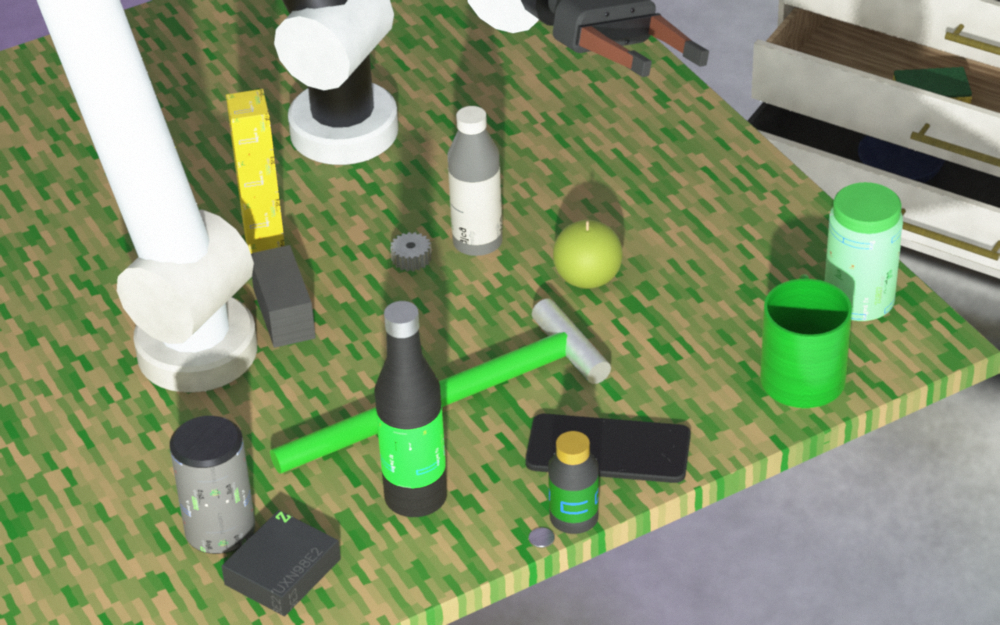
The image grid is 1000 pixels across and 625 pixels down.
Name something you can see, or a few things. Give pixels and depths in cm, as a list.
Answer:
- jar [865,248]: 235.6 cm
- bottle [573,484]: 217.9 cm

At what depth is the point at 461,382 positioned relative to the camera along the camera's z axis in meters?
2.346

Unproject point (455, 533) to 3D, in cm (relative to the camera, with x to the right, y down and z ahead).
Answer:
(-4.1, 20.6, 222.8)

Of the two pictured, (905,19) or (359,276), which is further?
(905,19)

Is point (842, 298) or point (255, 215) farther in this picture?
point (255, 215)

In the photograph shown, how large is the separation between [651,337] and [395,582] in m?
0.408

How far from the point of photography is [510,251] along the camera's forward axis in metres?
2.528

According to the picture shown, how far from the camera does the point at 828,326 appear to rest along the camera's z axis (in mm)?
2362

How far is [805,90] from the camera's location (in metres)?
3.373

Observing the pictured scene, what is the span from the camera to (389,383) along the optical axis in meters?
2.149

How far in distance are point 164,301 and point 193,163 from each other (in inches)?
14.95

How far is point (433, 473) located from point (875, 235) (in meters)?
0.503

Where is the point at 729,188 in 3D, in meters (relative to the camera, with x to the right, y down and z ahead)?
(0.248, -0.134, 2.594)

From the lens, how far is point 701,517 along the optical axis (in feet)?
10.285

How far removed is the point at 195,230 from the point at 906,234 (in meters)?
1.356

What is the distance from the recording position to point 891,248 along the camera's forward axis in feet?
7.765

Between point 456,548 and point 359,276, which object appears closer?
point 456,548

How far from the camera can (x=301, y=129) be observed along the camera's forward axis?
8.662 feet
